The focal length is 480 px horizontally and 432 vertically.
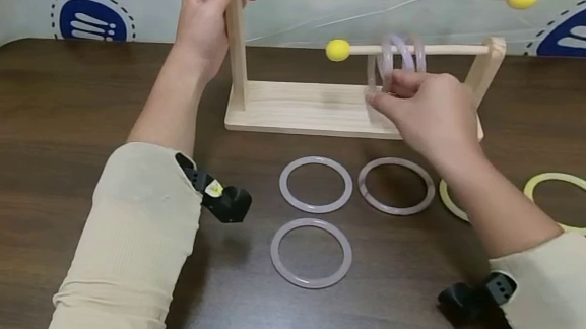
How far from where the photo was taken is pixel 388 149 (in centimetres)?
53.1

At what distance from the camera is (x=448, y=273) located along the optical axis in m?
0.452

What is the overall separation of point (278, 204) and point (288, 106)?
14.1 cm

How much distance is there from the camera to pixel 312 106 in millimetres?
562

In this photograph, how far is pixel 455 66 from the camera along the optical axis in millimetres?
620

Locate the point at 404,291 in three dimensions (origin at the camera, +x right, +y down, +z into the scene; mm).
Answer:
(93, 119, 442)

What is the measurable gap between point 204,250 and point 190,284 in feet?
0.120

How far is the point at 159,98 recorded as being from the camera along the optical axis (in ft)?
1.228

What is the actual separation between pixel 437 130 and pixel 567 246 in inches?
4.71

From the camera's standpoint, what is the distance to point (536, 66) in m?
0.656

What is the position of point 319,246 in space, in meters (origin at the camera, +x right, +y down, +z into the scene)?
(0.023, 0.083, 0.461)

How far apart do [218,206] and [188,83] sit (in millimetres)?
116

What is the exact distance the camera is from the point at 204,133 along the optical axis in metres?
0.549

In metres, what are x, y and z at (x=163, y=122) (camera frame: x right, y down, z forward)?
(-0.103, -0.037, 0.370)

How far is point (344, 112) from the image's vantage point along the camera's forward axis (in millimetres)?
558

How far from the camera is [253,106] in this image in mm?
551

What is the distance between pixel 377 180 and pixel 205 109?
0.222m
